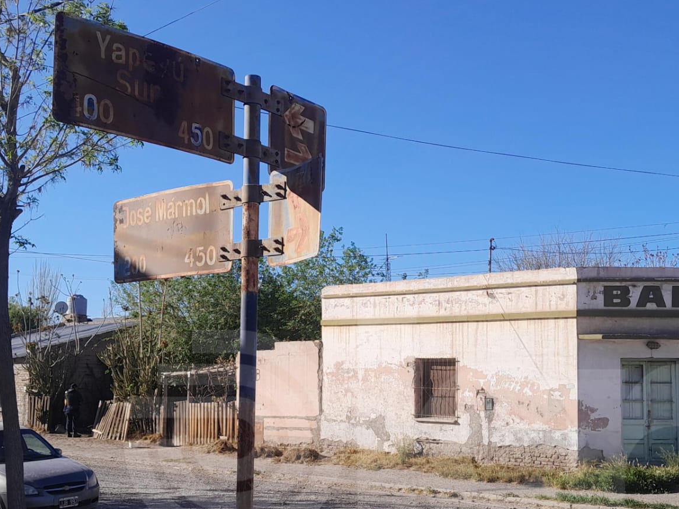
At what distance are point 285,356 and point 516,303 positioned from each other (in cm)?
651

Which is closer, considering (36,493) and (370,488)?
(36,493)

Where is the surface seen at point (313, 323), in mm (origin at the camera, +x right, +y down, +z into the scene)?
(-985, 2615, 29916)

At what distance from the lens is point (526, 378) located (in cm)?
1575

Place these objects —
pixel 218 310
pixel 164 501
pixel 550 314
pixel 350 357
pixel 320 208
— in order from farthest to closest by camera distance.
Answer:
pixel 218 310 > pixel 350 357 > pixel 550 314 > pixel 164 501 > pixel 320 208

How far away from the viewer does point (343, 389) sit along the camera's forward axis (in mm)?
18644

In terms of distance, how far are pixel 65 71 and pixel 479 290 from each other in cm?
1312

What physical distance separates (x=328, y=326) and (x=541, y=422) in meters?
5.96

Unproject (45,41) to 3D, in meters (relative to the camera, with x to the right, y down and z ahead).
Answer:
(-3.20, -2.33, 8.79)

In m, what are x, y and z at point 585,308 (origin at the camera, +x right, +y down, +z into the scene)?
(4.85, 1.06, 15.21)

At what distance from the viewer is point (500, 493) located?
533 inches

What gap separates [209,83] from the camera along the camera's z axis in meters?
5.18

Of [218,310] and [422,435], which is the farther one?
[218,310]

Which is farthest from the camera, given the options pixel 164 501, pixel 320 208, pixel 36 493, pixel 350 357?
pixel 350 357

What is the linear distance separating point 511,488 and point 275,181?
10.7m

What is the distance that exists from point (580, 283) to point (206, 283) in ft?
49.7

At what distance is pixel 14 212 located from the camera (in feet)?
28.0

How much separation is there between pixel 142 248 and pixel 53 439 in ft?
67.5

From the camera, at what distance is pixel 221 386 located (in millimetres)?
22789

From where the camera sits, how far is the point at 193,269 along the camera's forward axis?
5090mm

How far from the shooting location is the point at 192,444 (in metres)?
21.0

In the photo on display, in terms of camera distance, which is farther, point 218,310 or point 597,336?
point 218,310

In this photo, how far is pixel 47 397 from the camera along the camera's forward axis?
26.4 metres
